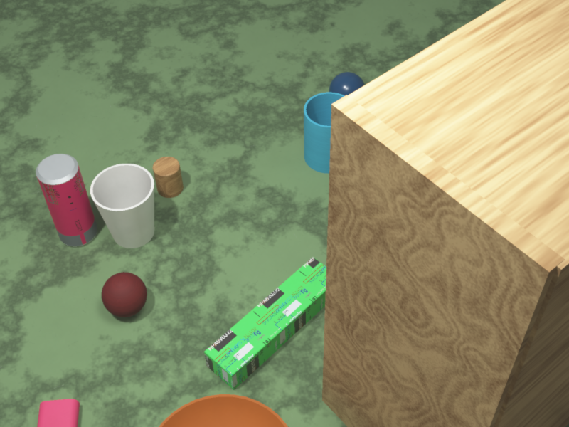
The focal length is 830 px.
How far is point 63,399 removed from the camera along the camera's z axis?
959mm

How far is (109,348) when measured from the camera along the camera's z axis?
1.025m

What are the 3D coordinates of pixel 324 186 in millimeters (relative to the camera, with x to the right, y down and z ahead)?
(58, -39, 1191)

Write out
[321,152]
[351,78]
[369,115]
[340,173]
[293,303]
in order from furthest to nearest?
1. [351,78]
2. [321,152]
3. [293,303]
4. [340,173]
5. [369,115]

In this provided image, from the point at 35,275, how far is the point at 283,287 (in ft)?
1.104

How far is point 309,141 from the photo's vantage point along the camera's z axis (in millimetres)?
1177

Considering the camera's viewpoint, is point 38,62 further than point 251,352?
Yes

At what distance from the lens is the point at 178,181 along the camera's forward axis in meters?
1.168

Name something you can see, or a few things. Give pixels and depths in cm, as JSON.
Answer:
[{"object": "ball", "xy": [124, 294], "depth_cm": 101.4}, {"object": "cylinder", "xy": [168, 176], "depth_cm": 114.7}]

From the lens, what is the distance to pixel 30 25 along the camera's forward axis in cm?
144.4

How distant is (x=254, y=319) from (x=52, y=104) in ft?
1.785

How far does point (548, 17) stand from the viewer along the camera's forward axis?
2.219 ft

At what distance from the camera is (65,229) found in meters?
1.096

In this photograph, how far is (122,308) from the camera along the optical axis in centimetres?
101.8

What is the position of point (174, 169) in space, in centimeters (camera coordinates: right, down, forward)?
(-15.3, -6.2, 115.2)

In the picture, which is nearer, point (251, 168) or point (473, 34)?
point (473, 34)

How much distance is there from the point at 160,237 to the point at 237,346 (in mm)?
230

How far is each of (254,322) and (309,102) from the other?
341 mm
